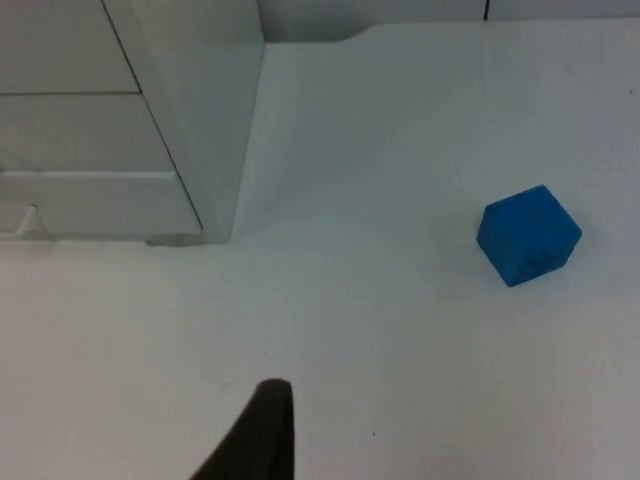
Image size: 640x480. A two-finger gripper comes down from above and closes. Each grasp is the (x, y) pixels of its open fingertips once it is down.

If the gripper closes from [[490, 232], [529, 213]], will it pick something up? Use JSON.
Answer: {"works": false, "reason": "too_narrow"}

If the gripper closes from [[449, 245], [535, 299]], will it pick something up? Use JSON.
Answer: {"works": false, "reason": "slips"}

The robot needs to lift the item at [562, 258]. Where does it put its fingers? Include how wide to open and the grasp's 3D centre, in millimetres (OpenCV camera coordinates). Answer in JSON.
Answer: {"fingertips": [[462, 229], [550, 284]], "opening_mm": 78, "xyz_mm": [142, -1, 468]}

